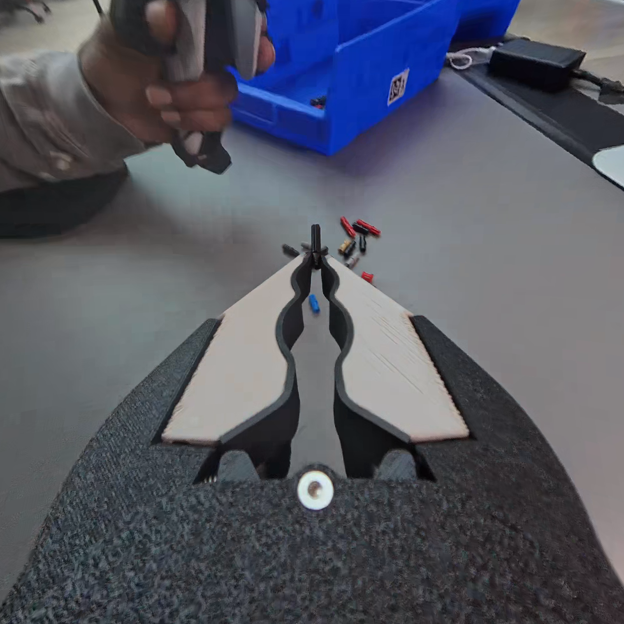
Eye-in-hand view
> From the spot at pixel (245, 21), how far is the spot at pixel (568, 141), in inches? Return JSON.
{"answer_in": 14.2}
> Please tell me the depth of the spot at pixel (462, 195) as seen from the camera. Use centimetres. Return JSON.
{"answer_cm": 28.5}
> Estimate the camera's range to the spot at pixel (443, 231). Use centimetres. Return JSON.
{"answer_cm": 26.2}
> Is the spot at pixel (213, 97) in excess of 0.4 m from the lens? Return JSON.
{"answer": false}
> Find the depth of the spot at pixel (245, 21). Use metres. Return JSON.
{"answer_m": 0.158}
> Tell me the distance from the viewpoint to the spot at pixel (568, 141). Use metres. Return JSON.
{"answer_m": 0.324}
